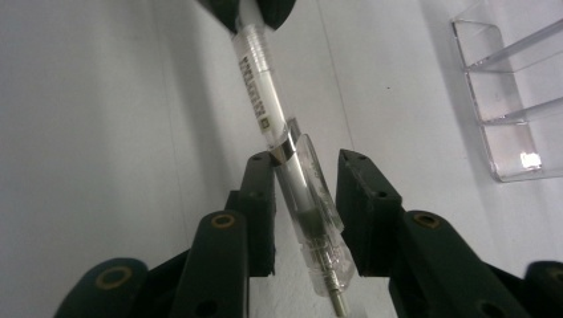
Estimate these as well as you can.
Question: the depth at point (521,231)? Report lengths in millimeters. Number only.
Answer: 197

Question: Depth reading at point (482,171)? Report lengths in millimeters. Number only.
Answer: 196

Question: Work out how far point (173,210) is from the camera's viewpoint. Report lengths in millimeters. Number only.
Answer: 121

